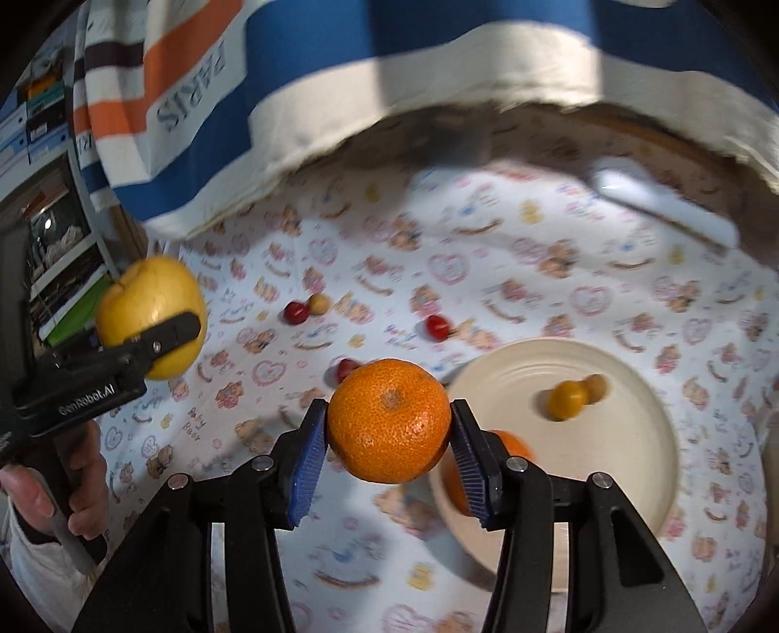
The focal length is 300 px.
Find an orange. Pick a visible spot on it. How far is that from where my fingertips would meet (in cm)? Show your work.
Where the fingertips would meet: pixel (392, 410), depth ≈ 12.9 cm
Orange: pixel (390, 414), depth ≈ 10.6 cm
Ahead = object depth - fingertip depth = 10.6 - 12.9 = -2.3 cm
Right of the fingertips ≈ -0.1 cm
Down from the fingertips ≈ -0.5 cm
Distance = √(ahead² + right² + down²) = √((-2.3)² + (-0.1)² + (-0.5)²) = 2.4 cm
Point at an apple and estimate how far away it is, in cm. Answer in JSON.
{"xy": [158, 288], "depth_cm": 14.1}
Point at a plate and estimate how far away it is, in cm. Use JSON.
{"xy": [623, 436], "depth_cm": 16.9}
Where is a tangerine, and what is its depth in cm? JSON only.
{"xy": [569, 399], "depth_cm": 18.2}
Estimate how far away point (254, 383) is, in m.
0.261
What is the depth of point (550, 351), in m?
0.225
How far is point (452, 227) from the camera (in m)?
0.230
